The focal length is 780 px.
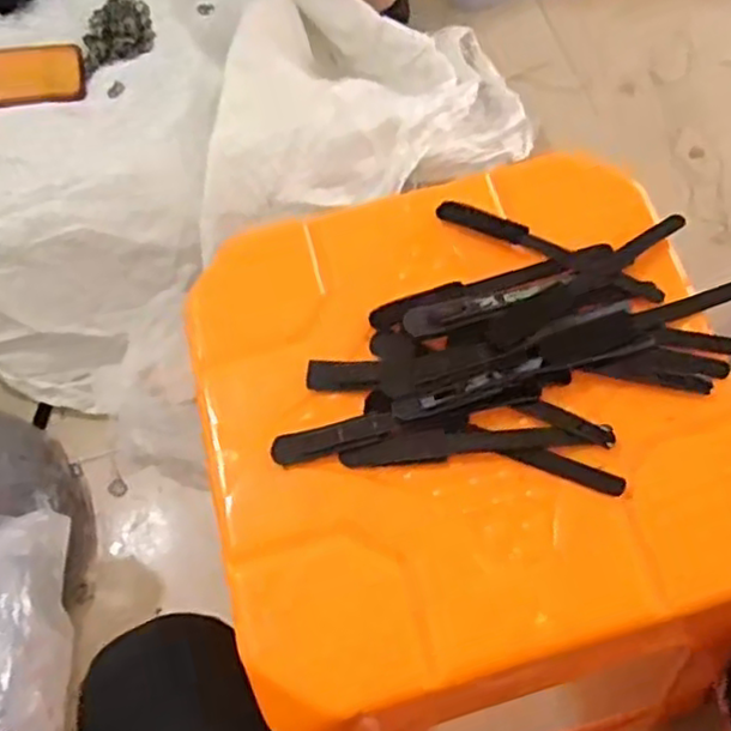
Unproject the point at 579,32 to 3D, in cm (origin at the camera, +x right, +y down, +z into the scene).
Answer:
(36.7, -55.5, 131.1)

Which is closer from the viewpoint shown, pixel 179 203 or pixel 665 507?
pixel 665 507

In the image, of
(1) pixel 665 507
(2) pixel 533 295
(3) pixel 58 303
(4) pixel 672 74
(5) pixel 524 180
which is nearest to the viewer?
(1) pixel 665 507

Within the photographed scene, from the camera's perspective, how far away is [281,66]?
0.969 m

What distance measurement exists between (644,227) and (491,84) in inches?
30.35

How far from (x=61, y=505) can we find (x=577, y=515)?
2.363 feet

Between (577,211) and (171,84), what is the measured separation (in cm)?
71.4

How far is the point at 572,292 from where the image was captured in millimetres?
423

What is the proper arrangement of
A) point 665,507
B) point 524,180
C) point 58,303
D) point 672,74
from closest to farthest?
point 665,507
point 524,180
point 58,303
point 672,74

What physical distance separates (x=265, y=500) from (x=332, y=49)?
2.924 feet

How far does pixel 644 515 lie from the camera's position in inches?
14.48

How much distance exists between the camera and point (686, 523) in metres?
0.365

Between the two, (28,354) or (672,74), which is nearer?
(28,354)

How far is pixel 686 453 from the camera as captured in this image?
37.9 centimetres

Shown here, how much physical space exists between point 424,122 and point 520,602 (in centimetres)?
70.4

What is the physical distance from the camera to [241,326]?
1.500 feet

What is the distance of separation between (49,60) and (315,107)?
39.3cm

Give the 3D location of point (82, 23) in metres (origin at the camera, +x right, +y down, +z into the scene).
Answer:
(-0.363, -0.447, 1.121)

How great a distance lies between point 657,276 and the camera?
425mm

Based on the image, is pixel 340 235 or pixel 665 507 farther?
pixel 340 235

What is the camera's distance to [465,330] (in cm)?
42.4

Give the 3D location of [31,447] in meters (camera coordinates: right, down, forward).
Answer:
(-0.383, 0.100, 0.971)

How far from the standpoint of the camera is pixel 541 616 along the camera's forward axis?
1.179ft
